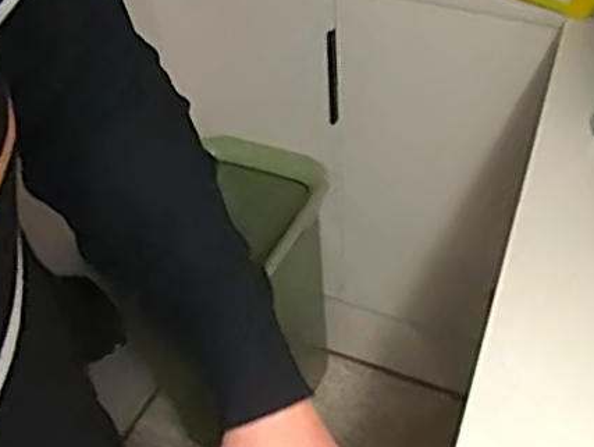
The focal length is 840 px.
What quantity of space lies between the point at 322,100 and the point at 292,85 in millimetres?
49

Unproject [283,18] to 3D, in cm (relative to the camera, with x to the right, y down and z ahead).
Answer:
(-1.8, -27.7, 115.4)

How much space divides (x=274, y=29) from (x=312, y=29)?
0.064 metres

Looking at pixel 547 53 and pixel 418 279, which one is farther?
pixel 418 279

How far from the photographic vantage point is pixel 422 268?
4.421ft

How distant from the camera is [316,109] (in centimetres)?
122.3

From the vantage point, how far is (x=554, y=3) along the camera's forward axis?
939mm

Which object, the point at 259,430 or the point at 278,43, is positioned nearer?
the point at 259,430

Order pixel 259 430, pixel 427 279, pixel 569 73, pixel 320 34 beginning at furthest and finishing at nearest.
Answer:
pixel 427 279, pixel 320 34, pixel 569 73, pixel 259 430

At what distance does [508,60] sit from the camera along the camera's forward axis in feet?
3.369

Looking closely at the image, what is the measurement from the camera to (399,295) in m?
1.435

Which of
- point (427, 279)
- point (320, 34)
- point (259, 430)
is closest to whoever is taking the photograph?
point (259, 430)

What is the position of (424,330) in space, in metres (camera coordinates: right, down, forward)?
(0.223, 0.187, 1.454)

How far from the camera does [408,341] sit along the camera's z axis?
4.928 feet

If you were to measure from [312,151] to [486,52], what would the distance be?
334 mm

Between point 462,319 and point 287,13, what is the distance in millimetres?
564

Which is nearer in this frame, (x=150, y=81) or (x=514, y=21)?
(x=150, y=81)

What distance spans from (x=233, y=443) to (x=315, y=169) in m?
0.880

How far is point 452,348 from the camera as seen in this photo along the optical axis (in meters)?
1.436

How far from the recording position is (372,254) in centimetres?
141.3

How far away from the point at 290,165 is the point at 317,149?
0.162ft

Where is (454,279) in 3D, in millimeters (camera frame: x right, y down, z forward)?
(246, 87, 1307)

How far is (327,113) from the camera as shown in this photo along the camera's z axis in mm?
1215
